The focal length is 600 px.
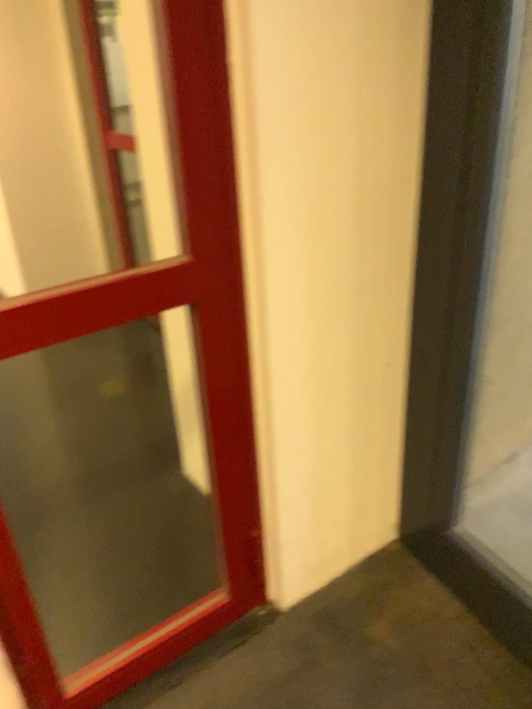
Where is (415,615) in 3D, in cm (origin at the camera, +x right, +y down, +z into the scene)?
(44, 77, 173)

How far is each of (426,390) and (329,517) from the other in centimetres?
46

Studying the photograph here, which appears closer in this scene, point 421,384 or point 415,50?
point 415,50

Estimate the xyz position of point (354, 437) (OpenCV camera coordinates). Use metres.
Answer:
(0.25, 0.25, 1.66)

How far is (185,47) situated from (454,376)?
1067 mm

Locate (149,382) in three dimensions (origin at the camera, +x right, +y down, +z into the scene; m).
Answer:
(-0.59, 0.18, 3.06)

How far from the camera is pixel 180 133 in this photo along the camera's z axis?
4.00 feet

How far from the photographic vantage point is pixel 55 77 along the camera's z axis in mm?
3357

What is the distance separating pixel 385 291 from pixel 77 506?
1.44m

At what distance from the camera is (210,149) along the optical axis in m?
1.21

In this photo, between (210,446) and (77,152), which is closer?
(210,446)

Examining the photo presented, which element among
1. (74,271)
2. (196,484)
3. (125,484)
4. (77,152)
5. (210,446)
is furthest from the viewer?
(74,271)

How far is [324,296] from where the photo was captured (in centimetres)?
142

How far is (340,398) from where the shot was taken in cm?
154

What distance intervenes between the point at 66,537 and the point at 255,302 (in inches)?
50.2

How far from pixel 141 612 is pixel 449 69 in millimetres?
1639

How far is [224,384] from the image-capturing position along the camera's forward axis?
4.74 feet

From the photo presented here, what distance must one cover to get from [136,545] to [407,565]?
90 cm

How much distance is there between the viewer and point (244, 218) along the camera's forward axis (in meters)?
1.24

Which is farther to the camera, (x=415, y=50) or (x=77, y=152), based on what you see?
(x=77, y=152)

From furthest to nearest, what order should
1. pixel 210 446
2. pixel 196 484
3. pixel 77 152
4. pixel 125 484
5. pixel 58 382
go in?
pixel 77 152
pixel 58 382
pixel 125 484
pixel 196 484
pixel 210 446

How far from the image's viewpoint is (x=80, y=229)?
376cm

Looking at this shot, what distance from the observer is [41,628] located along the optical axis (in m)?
1.71
